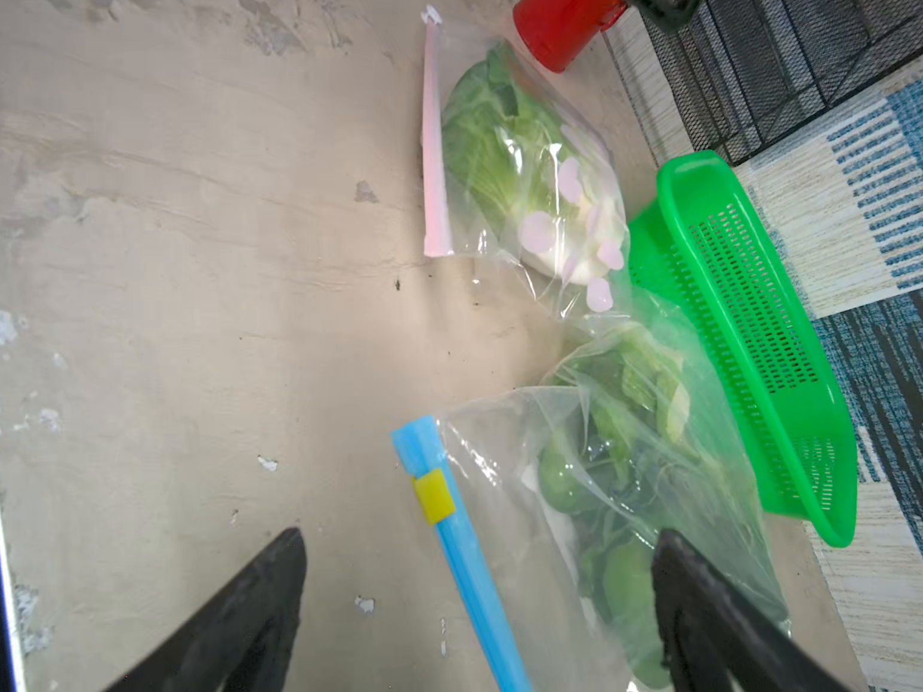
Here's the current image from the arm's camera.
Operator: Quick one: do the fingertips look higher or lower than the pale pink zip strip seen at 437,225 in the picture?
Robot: lower
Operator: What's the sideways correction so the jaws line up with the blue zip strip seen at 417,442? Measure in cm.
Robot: 2cm left
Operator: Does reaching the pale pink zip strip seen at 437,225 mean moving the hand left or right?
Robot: left
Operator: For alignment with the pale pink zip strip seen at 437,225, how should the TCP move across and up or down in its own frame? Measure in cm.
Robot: 2cm left; 4cm up
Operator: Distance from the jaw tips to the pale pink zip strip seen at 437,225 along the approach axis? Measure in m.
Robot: 0.14m
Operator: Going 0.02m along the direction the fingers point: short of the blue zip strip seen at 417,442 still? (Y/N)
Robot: Y
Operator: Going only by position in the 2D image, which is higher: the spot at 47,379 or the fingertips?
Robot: the spot at 47,379
